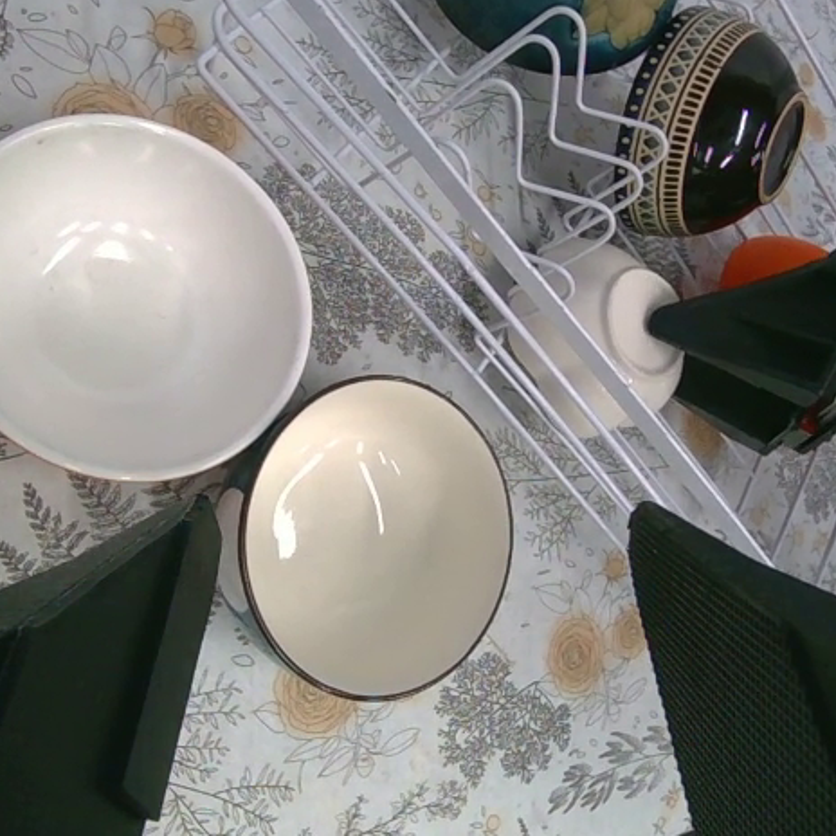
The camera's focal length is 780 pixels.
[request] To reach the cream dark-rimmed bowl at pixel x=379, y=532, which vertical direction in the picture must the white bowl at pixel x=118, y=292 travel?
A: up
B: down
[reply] B
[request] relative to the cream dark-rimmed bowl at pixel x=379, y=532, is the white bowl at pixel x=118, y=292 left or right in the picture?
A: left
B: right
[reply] A
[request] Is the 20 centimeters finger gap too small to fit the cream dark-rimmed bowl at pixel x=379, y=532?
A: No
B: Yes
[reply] A
